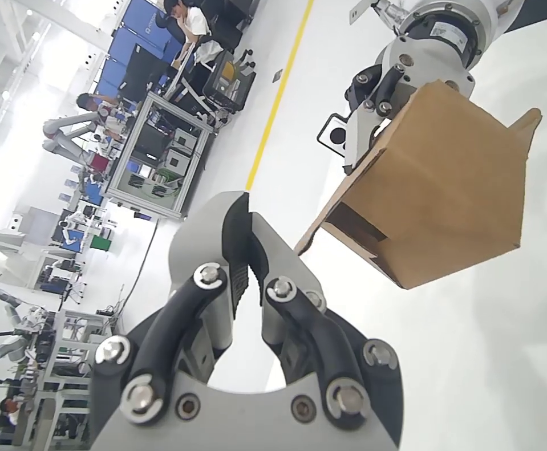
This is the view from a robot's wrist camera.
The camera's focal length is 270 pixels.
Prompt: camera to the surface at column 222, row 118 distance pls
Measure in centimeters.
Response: ~312.2 cm.

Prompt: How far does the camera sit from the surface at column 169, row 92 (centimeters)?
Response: ~279.3 cm.

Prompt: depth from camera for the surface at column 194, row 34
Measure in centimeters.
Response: ~269.9 cm.

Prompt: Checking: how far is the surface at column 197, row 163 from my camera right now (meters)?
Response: ~3.404 m.

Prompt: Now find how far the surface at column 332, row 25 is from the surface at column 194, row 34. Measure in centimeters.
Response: ~149.2 cm.

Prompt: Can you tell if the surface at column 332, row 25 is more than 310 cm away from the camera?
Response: No.

